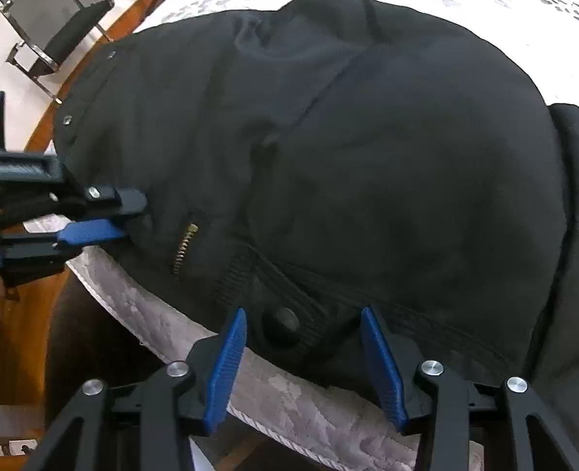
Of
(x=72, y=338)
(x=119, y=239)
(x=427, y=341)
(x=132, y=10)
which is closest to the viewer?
(x=427, y=341)

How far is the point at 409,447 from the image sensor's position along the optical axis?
12.3 cm

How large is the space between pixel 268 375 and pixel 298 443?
4.8 centimetres

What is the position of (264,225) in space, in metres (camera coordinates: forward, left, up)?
(0.141, 0.012, 0.005)

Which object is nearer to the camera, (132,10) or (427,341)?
(427,341)

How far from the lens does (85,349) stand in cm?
23.7

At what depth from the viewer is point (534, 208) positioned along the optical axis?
10.0 centimetres

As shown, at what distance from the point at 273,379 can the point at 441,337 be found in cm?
9.5

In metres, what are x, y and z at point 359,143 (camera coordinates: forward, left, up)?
(0.133, -0.033, 0.043)

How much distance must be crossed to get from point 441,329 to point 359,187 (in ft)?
0.234

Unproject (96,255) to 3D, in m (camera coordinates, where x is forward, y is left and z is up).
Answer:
(0.224, 0.171, -0.017)

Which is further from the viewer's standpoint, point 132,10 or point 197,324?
point 132,10

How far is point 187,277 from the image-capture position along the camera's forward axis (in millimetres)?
154

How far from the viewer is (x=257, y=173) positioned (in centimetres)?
14.8

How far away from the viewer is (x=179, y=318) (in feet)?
0.603

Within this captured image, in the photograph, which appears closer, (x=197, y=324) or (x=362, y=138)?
(x=362, y=138)

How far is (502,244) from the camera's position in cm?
10.4

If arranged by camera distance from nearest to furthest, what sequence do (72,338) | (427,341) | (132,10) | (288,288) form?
(427,341) → (288,288) → (72,338) → (132,10)

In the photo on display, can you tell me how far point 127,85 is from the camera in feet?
0.687

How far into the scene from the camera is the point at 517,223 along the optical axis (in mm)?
101

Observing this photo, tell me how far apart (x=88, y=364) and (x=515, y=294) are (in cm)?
35.2

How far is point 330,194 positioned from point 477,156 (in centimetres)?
7.1
